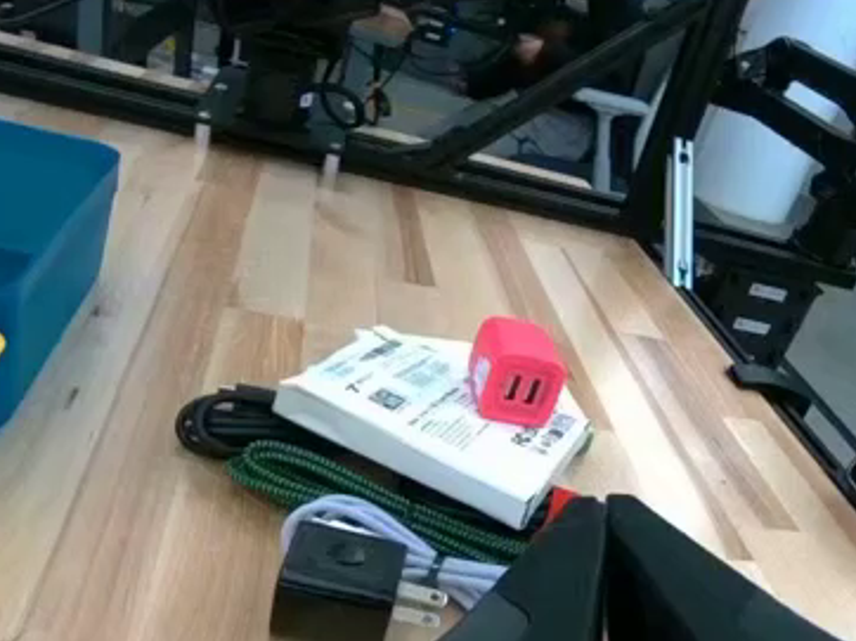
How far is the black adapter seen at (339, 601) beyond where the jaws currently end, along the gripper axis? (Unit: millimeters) 112
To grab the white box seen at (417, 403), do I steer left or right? left
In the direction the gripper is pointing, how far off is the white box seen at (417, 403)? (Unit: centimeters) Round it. 21
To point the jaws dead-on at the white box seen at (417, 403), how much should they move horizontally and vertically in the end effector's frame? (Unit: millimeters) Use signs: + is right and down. [-64, 60]
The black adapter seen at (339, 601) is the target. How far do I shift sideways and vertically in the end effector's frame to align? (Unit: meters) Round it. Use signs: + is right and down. [-0.08, 0.09]
